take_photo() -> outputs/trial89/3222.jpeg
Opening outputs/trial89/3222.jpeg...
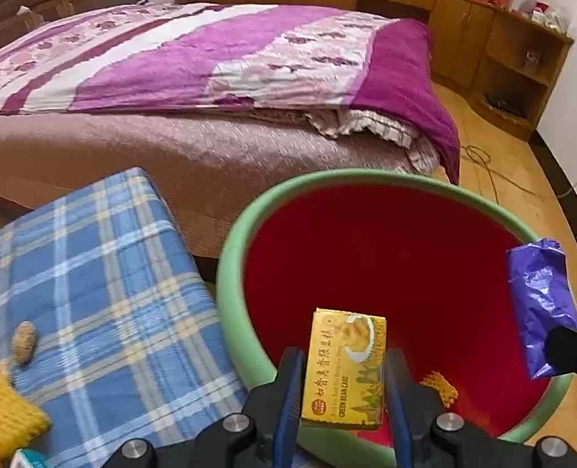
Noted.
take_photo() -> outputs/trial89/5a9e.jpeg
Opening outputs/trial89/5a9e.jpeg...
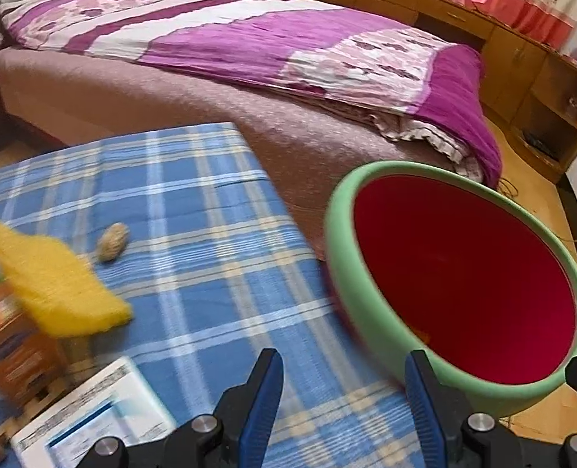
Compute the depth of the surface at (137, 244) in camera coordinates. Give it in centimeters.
24.1 centimeters
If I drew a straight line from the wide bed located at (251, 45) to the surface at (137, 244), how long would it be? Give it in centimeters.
66.1 centimeters
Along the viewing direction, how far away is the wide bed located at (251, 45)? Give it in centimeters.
72.5 centimeters
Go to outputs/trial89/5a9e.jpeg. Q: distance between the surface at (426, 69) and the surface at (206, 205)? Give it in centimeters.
91.8 centimeters
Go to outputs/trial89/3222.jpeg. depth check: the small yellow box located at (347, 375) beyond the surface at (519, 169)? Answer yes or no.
No
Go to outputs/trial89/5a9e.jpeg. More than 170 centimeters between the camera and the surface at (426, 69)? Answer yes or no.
No
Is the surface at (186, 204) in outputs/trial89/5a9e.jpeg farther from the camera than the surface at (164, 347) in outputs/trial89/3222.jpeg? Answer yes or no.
Yes
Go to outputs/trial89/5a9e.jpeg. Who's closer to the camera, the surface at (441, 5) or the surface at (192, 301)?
The surface at (192, 301)
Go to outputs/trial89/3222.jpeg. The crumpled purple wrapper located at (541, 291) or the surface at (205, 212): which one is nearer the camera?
The crumpled purple wrapper located at (541, 291)
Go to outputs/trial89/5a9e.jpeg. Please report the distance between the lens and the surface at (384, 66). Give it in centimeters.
84.4 centimeters
